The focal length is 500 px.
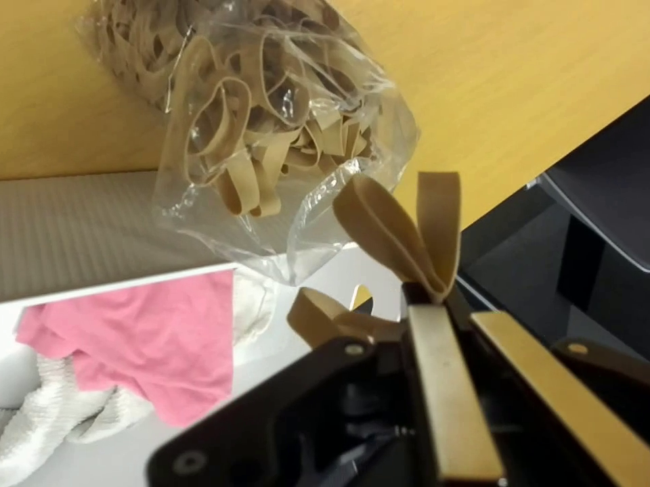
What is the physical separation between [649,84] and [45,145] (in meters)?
0.804

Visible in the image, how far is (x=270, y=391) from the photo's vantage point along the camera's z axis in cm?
10.0

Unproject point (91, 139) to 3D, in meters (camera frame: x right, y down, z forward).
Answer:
(-0.180, -0.080, 0.390)

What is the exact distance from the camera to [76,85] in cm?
36.4

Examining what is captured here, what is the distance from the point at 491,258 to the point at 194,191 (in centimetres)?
237.4

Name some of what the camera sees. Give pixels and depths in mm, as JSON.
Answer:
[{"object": "white cloth", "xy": [7, 446], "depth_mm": 442}, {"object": "pink cloth", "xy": [149, 345], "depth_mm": 448}]

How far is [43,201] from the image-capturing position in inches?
14.02

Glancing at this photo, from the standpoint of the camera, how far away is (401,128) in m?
0.293

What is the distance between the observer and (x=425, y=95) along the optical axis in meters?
0.529

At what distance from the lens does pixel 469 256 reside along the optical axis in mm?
2350

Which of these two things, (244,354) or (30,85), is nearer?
(30,85)

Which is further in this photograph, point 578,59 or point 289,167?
point 578,59

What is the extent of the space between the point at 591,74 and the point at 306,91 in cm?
56.8

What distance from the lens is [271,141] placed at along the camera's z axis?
0.253 meters

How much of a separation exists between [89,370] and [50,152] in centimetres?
19.5

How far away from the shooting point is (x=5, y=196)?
0.354 meters

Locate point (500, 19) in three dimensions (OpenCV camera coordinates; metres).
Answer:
(0.185, -0.237, 0.520)
